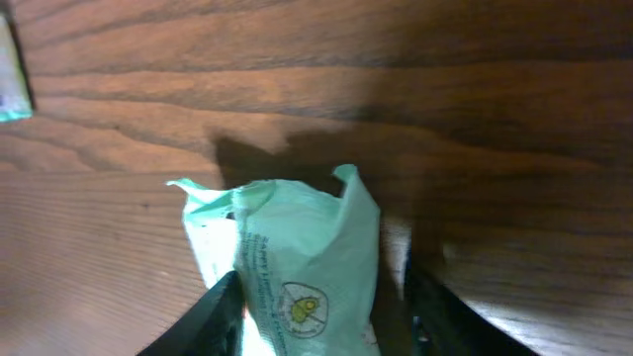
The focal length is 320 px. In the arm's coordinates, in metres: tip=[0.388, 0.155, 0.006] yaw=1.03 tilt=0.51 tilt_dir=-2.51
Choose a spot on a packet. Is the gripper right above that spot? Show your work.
Packet: at (297, 257)
Spot straight below the gripper: (312, 294)
Error right in the image: about 0.003 m
Error up in the image: about 0.019 m
Image right, in the arm's axes = (cos(yaw), sin(yaw)) = (cos(1.03), sin(1.03)) = (0.515, 0.857)
Image up, in the arm's axes = (-sin(yaw), cos(yaw)) = (-0.857, 0.515)
Move = error right * image right + error up * image up = 0.003 * (0.515, 0.857) + 0.019 * (-0.857, 0.515) = (-0.015, 0.012) m
New position = tip + move = (0.388, 0.155) + (-0.015, 0.012) = (0.373, 0.167) m
Length of the move = sqrt((-0.015)^2 + 0.012^2) = 0.019 m
Lined up (within 0.02 m)? 0.019 < 0.02, so yes
